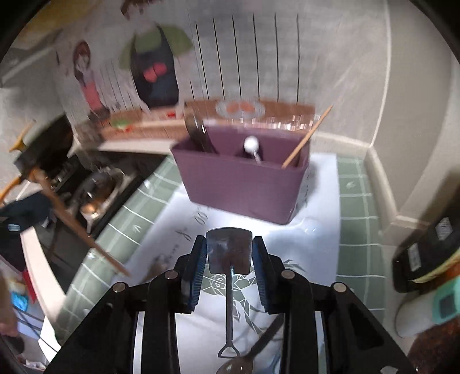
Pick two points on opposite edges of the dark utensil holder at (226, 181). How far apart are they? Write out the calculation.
Physical size ≈ 13.3 cm
Edges: (236, 212), (242, 128)
Size in the image = √((242 − 236)² + (212 − 128)²) = 84 px
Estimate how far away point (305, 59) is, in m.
0.234
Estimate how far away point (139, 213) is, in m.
0.302
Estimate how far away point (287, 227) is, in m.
0.257
